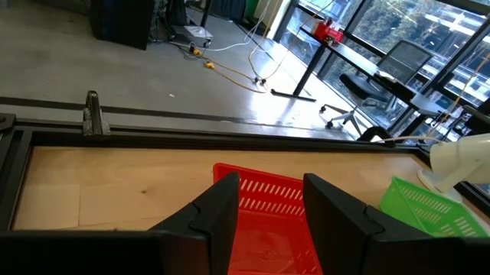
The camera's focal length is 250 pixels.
Does the end effector need a leftward or rightward shift to align with the red basket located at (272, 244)?

right

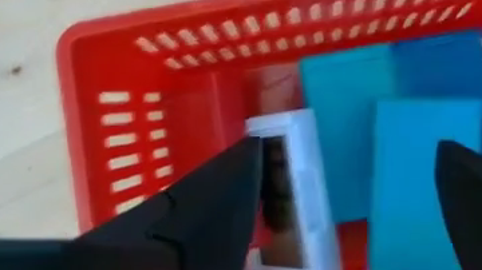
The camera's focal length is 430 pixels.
Does the end effector need a leftward or rightward shift to align with the blue block located at (411, 250)?

right

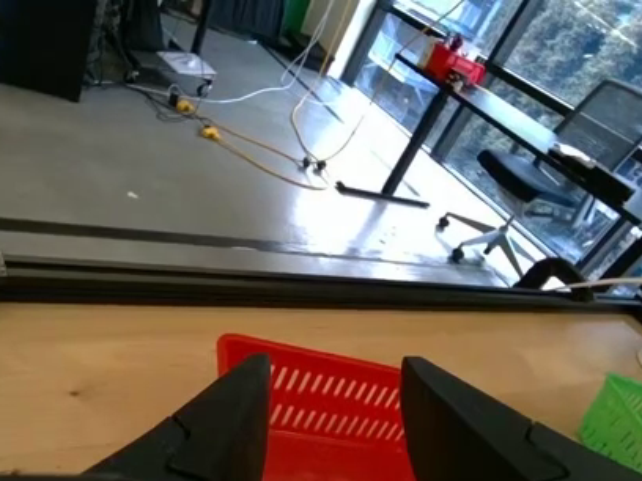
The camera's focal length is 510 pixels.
Does the end effector need a leftward or rightward shift to align with the green basket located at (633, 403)?

right

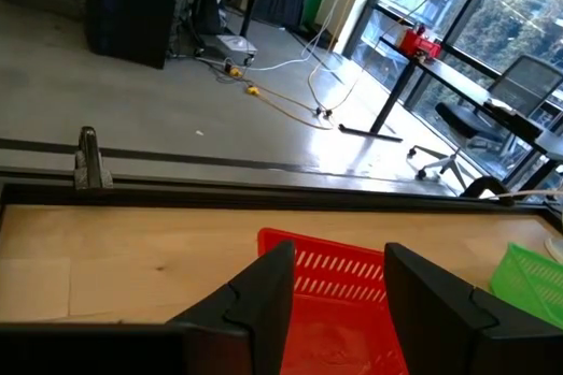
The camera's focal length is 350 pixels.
Does the end effector need a leftward or rightward shift to align with the red basket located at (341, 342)?

right

